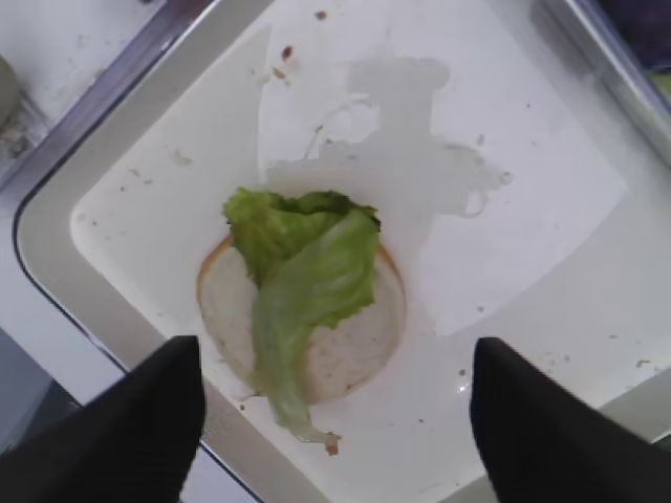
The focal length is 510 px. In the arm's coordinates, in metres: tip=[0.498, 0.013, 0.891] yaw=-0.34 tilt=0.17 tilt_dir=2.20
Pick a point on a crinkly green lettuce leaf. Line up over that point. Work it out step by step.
Crinkly green lettuce leaf: pixel (308, 279)
Where the gripper would land: (364, 265)
Gap right in the picture: about -0.020 m
Gap up in the picture: about -0.005 m
Picture right, in the arm's axes = (cos(yaw), sin(yaw)) = (cos(-0.34), sin(-0.34)) = (0.943, -0.333)
Picture up, in the arm's axes = (-sin(yaw), cos(yaw)) = (0.333, 0.943)
Move = gap right * picture right + gap up * picture up = -0.020 * (0.943, -0.333) + (-0.005) * (0.333, 0.943) = (-0.021, 0.002) m
Target = tip + move = (0.498, 0.013) + (-0.021, 0.002) = (0.477, 0.015) m
Distance to move = sqrt((-0.021)^2 + 0.002^2) = 0.021 m
Lined up before moving (within 0.02 m)? 0.021 >= 0.02, so no
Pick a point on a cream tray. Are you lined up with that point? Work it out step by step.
Cream tray: pixel (115, 304)
Where the gripper would land: (364, 265)
Gap right in the picture: about -0.122 m
Gap up in the picture: about -0.038 m
Picture right, in the arm's axes = (cos(yaw), sin(yaw)) = (cos(-0.34), sin(-0.34)) = (0.943, -0.333)
Picture up, in the arm's axes = (-sin(yaw), cos(yaw)) = (0.333, 0.943)
Move = gap right * picture right + gap up * picture up = -0.122 * (0.943, -0.333) + (-0.038) * (0.333, 0.943) = (-0.128, 0.005) m
Target = tip + move = (0.498, 0.013) + (-0.128, 0.005) = (0.370, 0.018) m
Distance to move = sqrt((-0.128)^2 + 0.005^2) = 0.128 m
Lined up (within 0.02 m)? 0.128 >= 0.02, so no
